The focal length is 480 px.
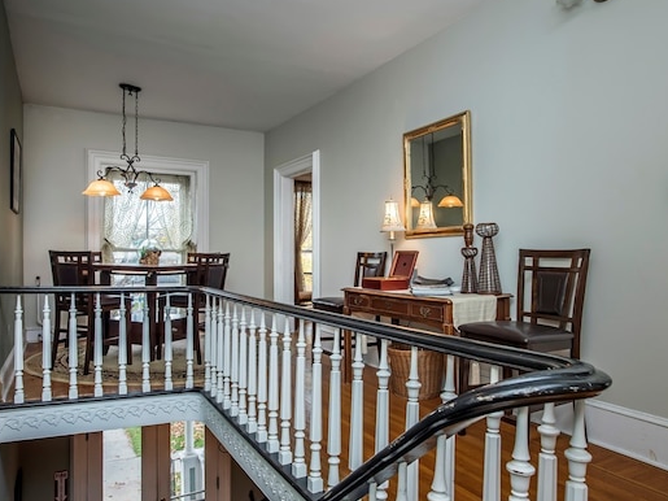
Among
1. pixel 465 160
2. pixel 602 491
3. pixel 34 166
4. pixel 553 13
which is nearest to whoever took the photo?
pixel 602 491

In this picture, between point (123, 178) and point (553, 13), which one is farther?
point (123, 178)

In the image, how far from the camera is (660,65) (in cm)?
224

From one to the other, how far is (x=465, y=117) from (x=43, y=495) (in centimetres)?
589

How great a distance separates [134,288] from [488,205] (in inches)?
95.5

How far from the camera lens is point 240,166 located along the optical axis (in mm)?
6370

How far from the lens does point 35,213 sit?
529 centimetres

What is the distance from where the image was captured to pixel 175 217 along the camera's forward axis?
6.02 metres

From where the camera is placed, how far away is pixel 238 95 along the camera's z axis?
16.5 ft

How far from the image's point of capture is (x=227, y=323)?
9.71ft

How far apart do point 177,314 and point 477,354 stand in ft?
12.8

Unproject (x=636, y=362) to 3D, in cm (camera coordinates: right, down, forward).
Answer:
(147, 55, 233)

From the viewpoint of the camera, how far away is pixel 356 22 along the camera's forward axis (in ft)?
11.3

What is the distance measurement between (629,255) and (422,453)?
6.02 feet

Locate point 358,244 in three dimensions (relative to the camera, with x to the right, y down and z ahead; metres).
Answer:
(0.23, -0.05, 4.46)

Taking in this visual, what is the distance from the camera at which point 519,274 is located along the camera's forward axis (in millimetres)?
2830

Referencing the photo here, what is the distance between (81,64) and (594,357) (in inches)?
178

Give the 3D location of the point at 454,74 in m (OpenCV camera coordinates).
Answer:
(0.86, -1.25, 3.43)

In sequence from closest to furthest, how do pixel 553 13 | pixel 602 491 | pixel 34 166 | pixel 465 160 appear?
pixel 602 491, pixel 553 13, pixel 465 160, pixel 34 166

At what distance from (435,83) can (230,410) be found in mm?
2708

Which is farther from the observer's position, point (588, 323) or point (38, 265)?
point (38, 265)

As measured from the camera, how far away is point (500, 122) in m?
3.08

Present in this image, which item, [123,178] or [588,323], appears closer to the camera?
[588,323]
